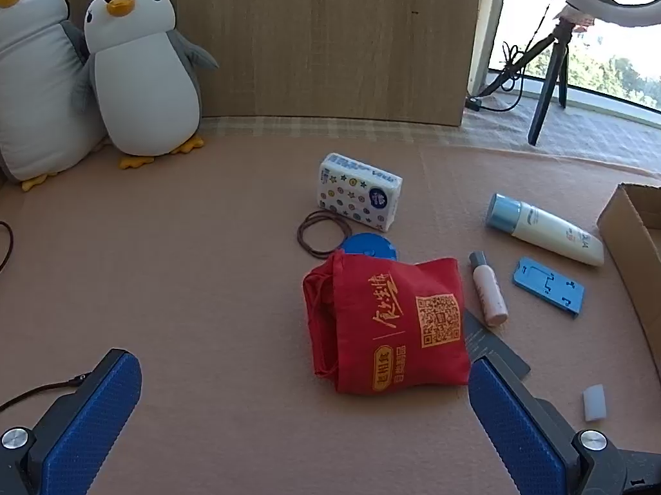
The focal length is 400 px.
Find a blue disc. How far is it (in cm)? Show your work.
Location: (369, 243)
Opposite edges: (345, 240), (395, 248)
Size in the image = √((395 - 345)² + (248 - 240)²) = 51 px
Physical size ≈ 4.5 cm
Distance = focal length · physical size / size in the image = 400 · 4.5 / 51 = 35.3 cm
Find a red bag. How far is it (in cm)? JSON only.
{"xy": [384, 322], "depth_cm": 25.6}
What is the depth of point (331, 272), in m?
0.276
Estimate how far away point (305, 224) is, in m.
0.377
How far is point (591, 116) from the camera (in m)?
0.573
